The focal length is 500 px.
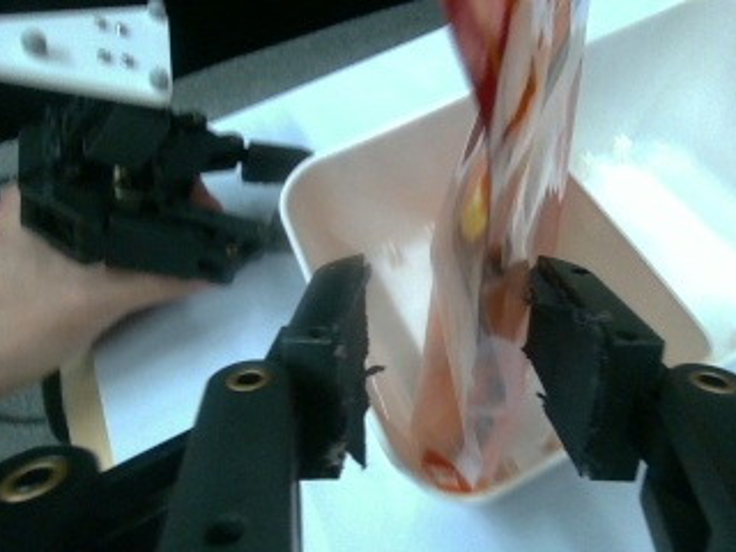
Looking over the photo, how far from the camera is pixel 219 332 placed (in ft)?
0.921

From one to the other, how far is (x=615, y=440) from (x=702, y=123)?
0.852 ft

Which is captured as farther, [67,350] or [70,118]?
[67,350]

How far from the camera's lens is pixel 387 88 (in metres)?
0.356

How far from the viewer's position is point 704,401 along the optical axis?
0.062 m

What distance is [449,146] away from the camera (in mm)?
232

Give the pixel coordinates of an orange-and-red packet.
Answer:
(500, 231)

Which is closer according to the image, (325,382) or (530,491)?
(325,382)

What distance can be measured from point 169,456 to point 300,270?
0.224m

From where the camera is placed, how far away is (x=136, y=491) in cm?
6.7

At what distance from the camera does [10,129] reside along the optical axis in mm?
1138

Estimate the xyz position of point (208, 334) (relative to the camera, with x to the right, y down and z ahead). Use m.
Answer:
(-0.087, 0.032, 0.281)

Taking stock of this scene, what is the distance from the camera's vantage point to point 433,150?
23.0 cm

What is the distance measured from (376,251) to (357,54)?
1.135 m

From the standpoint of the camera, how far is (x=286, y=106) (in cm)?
36.3

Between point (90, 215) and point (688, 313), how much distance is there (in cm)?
22.6

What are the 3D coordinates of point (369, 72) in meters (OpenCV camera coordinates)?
(0.001, -0.150, 0.368)

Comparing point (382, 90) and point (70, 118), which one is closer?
point (70, 118)
